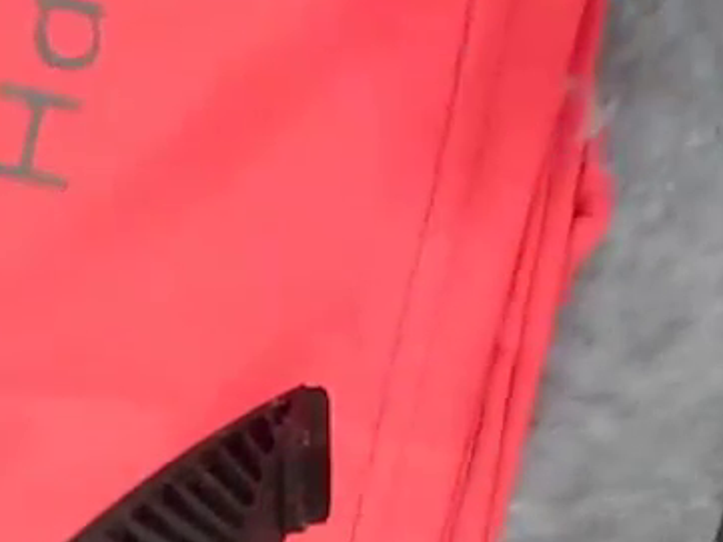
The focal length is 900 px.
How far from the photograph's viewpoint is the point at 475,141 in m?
0.161

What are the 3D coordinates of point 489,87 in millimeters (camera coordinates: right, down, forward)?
(23, -33, 159)

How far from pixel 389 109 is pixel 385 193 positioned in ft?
0.051

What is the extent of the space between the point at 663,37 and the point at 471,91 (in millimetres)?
41

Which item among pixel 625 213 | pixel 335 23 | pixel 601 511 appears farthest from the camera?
pixel 601 511

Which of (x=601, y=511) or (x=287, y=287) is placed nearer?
(x=287, y=287)

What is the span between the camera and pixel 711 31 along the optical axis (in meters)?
0.167

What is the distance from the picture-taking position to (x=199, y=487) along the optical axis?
109 mm

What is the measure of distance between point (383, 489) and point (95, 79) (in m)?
0.095

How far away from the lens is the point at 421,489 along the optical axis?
0.179 metres

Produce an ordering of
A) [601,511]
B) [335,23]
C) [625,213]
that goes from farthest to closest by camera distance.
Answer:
[601,511] → [625,213] → [335,23]

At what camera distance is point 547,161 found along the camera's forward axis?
0.531ft

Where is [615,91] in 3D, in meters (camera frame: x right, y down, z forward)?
(0.049, -0.035, 0.173)

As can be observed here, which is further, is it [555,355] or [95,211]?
[555,355]

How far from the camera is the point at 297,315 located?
17.5 centimetres

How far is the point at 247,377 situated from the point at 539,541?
87mm

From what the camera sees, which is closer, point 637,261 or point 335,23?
point 335,23

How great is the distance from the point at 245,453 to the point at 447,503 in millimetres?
73

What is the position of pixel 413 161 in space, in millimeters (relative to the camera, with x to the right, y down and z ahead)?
(10, -20, 166)

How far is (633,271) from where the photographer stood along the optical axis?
0.187 metres

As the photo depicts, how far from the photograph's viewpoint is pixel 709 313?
189mm

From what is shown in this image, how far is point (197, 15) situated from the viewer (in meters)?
0.163

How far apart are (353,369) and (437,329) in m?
0.019
